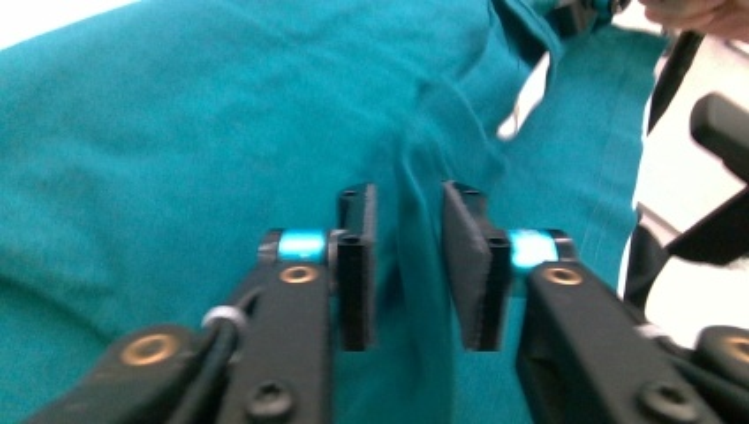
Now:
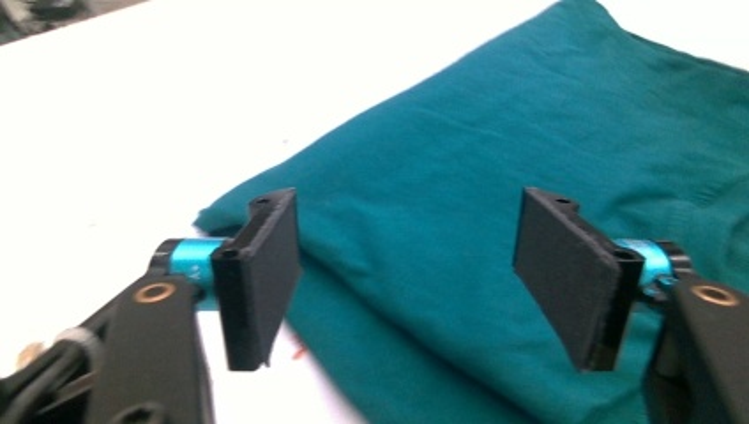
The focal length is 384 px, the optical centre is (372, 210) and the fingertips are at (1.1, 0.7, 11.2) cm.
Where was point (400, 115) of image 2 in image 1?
[185, 7]
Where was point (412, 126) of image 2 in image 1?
[205, 27]
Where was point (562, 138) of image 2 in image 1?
[418, 65]
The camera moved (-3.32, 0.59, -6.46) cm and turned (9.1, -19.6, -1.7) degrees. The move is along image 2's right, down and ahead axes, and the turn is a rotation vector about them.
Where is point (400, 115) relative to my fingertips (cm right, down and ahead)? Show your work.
In image 1: (185, 7)
Lens distortion: small
Without the rotation = (185, 7) rotated by (-9.1, 19.6, 1.7) degrees = (340, 91)
Disparity in x = 340 − 400 = -60 px
Pixels from centre = 340 − 372 = -32 px
Depth = (focal length × move right − pixels from centre × move ahead) ÷ disparity = (384 × (-3.32) − (-32) × (-6.46)) ÷ (-60) = (-1274.88 − 206.72) ÷ (-60) = -1481.6 ÷ (-60) = 24.7 cm
Right of the camera = (x − centre x) × depth ÷ focal length = (400 − 372) × 24.7 ÷ 384 = 1.8 cm
Down from the camera = (y − centre y) × depth ÷ focal length = (115 − 210) × 24.7 ÷ 384 = -6.1 cm
Offset = (right, down, depth) − fingertips = (1.8, -6.1, 24.7) − (1.1, 0.7, 11.2) = (0.7, -6.8, 13.5) cm
Would the fingertips close on that exact spot? no
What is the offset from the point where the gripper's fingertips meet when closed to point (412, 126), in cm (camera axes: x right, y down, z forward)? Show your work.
In image 1: (205, 27)
Lens distortion: small
Without the rotation = (205, 27) rotated by (-9.1, 19.6, 1.7) degrees = (355, 106)
Disparity in x = 355 − 412 = -57 px
Pixels from centre = 355 − 372 = -17 px
Depth = (focal length × move right − pixels from centre × move ahead) ÷ disparity = (384 × (-3.32) − (-17) × (-6.46)) ÷ (-57) = (-1274.88 − 109.82) ÷ (-57) = -1384.7 ÷ (-57) = 24.3 cm
Right of the camera = (x − centre x) × depth ÷ focal length = (412 − 372) × 24.3 ÷ 384 = 2.5 cm
Down from the camera = (y − centre y) × depth ÷ focal length = (126 − 210) × 24.3 ÷ 384 = -5.3 cm
Offset = (right, down, depth) − fingertips = (2.5, -5.3, 24.3) − (1.1, 0.7, 11.2) = (1.4, -6.0, 13.1) cm
Would the fingertips close on that exact spot? no
